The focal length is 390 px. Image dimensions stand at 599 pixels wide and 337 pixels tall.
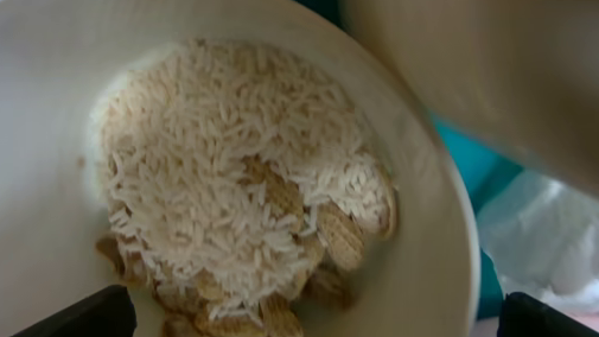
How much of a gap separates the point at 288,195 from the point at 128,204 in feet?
0.162

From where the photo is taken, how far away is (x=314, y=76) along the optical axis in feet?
0.324

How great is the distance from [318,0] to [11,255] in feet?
0.345

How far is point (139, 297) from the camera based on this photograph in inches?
4.95

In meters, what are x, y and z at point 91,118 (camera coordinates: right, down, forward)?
(-0.059, -0.014, 0.111)

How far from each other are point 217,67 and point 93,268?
7.5 cm

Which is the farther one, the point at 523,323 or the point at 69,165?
the point at 69,165

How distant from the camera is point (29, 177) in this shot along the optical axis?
10.4 centimetres

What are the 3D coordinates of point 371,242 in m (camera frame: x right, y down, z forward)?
(0.021, 0.021, 0.110)

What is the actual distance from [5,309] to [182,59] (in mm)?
79

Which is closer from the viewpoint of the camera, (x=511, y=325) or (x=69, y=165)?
(x=511, y=325)

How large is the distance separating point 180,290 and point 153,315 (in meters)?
0.015

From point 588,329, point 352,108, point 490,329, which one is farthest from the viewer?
point 490,329

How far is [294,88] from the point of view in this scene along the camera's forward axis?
101 millimetres

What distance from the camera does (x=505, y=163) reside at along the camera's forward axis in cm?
10.7

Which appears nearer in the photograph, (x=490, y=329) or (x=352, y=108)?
(x=352, y=108)

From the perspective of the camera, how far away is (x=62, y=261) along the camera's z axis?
0.379 ft

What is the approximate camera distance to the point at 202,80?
4.12 inches

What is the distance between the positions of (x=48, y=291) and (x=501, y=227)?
130 mm

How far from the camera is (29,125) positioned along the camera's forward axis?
0.098 m

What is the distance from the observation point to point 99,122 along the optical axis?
113 millimetres

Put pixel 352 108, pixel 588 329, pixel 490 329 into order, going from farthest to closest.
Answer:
pixel 490 329, pixel 352 108, pixel 588 329

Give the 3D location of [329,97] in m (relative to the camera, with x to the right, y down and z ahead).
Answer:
(0.008, -0.018, 0.099)
